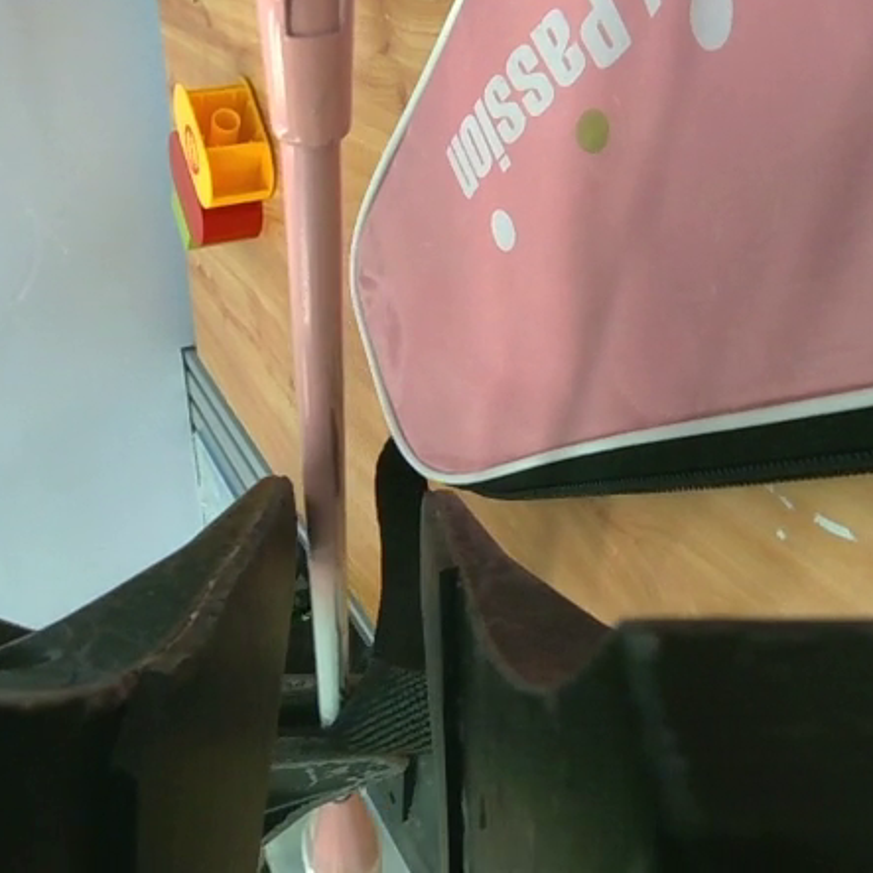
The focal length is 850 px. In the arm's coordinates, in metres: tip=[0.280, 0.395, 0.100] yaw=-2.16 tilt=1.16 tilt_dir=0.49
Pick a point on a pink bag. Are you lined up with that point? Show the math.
Pink bag: pixel (795, 223)
Going straight down, the gripper lands at: (662, 418)
Gap right in the picture ≈ 0.025 m
Gap up in the picture ≈ 0.046 m
Picture right, in the arm's axes = (cos(yaw), sin(yaw)) = (cos(-2.16), sin(-2.16)) = (-0.556, -0.831)
Picture up, in the arm's axes = (-sin(yaw), cos(yaw)) = (0.831, -0.556)
Move = gap right × picture right + gap up × picture up = 0.025 × (-0.556, -0.831) + 0.046 × (0.831, -0.556) = (0.024, -0.046) m
Target = tip + move = (0.280, 0.395) + (0.024, -0.046) = (0.304, 0.349) m
Length of the move = √(0.024² + (-0.046)²) = 0.052 m
Lined up (within 0.02 m)? 0.052 ≥ 0.02, so no
